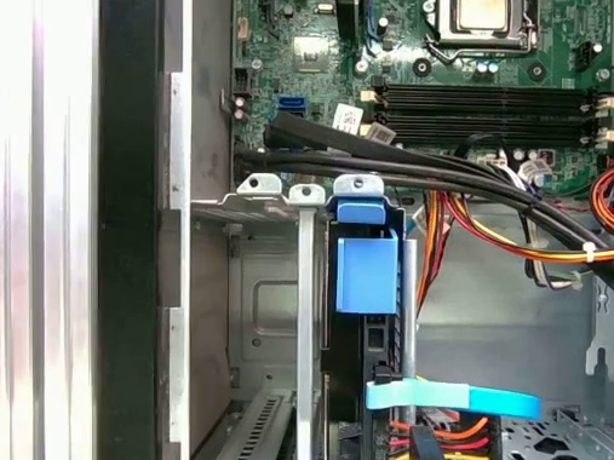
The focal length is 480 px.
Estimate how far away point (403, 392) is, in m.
0.160
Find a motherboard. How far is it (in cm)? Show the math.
Pixel: (426, 53)
Edge pixels: (234, 77), (610, 77)
Apparent span = 610 - 234 = 376 px
Physical span ~ 24.3 cm
Depth = focal length * physical span / apparent span = 480 * 24.3 / 376 = 31.0 cm
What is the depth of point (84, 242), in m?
0.322
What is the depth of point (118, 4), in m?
0.147
